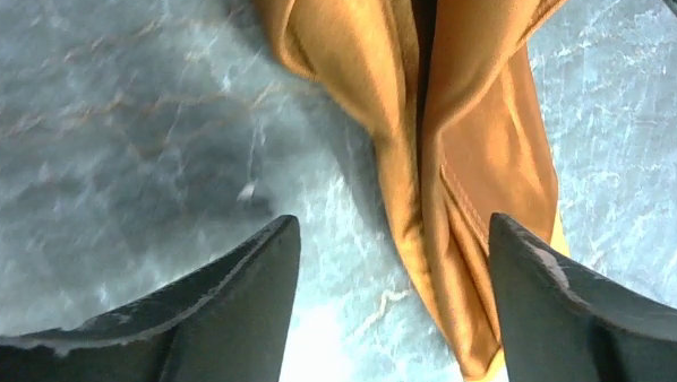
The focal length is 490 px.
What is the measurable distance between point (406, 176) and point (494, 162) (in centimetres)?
4.2

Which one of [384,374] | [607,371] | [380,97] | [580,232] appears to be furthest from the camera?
[580,232]

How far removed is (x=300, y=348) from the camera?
0.599ft

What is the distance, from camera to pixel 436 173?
0.159 meters

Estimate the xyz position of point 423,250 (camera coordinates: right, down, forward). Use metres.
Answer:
(0.032, 0.022, 0.181)

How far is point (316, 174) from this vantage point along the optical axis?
161mm

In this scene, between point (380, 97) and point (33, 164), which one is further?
point (380, 97)

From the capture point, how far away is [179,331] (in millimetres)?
73

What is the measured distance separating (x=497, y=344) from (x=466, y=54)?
0.142m

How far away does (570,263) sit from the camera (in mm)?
98

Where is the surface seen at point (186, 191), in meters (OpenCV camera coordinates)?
(-0.041, 0.000, 0.139)

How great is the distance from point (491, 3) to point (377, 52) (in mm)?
32

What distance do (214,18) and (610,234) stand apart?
284mm

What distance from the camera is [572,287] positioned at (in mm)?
86

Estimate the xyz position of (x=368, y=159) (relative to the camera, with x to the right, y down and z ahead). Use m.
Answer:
(0.011, -0.011, 0.171)

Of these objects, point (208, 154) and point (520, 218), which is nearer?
point (208, 154)

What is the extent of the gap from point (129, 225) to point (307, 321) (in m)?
0.073

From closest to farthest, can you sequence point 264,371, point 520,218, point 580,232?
point 264,371 → point 520,218 → point 580,232

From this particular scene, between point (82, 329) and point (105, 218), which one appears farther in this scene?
point (105, 218)

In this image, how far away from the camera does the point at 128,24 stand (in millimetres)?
118

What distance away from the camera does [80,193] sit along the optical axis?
12.5 centimetres

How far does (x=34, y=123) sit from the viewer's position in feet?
0.378

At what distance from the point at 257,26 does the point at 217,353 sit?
3.38 inches
